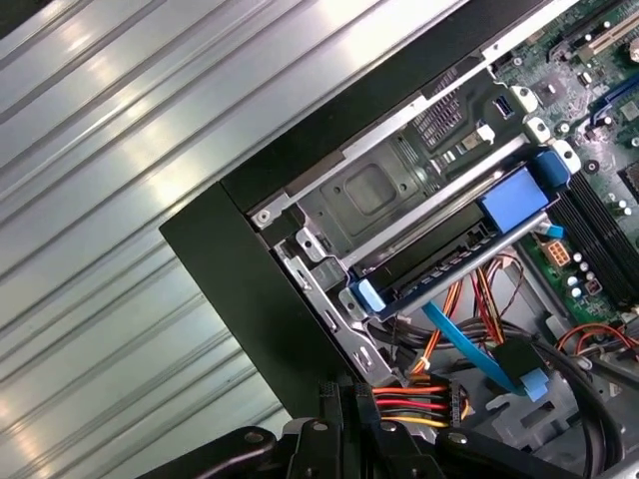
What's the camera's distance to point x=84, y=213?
35.7 centimeters
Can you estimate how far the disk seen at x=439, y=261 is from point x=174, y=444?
30.6 centimeters
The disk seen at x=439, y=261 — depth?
19.2 centimeters
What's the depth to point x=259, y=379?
35.3 centimeters
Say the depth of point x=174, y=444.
35.7 centimeters
